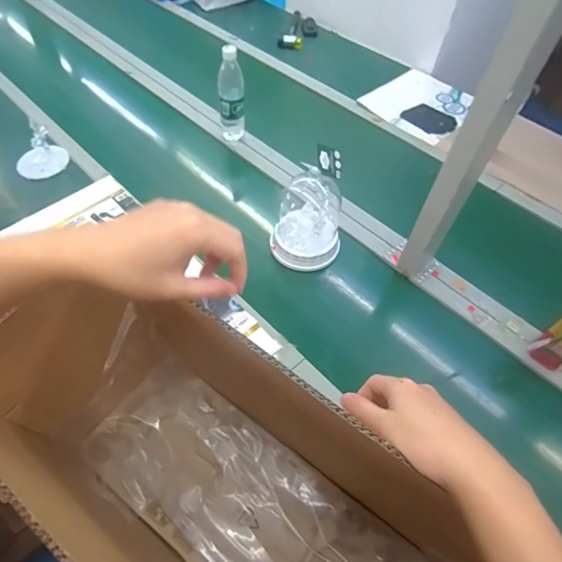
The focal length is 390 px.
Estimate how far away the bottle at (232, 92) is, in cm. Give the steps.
Edge pixels: (228, 43), (234, 141)
Actual span ≈ 25.4 cm
Span in the image = sqrt((234 - 228)^2 + (141 - 43)^2) = 98 px
Distance from the camera = focal length * actual span / span in the image = 390 * 25.4 / 98 = 101.1 cm
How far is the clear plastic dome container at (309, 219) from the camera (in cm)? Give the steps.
Edge pixels: (306, 166), (306, 272)
Actual span ≈ 22.1 cm
Span in the image = 272 - 166 = 106 px
Distance from the camera = focal length * actual span / span in the image = 390 * 22.1 / 106 = 81.3 cm
